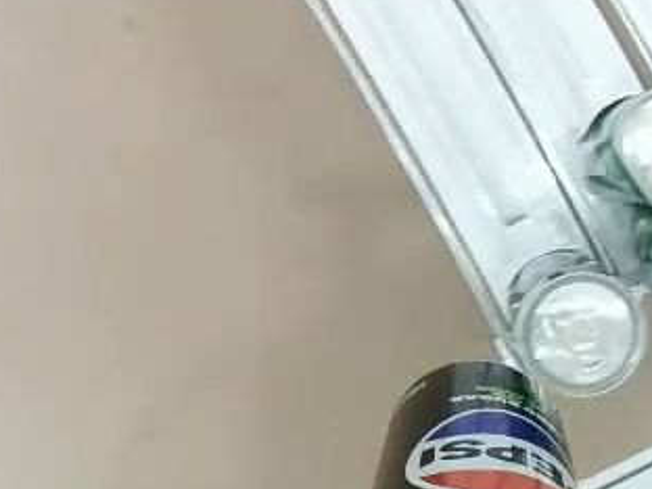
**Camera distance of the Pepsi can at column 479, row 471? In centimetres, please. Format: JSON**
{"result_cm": 14.0}

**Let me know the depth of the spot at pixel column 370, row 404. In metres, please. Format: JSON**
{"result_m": 0.472}

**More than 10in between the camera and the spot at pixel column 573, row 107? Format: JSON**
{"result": true}

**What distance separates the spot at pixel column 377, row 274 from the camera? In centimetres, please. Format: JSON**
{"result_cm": 46.4}

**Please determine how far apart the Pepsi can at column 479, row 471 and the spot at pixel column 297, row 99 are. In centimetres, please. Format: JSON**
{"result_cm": 35.2}

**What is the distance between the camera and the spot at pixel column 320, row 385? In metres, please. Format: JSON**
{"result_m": 0.477}

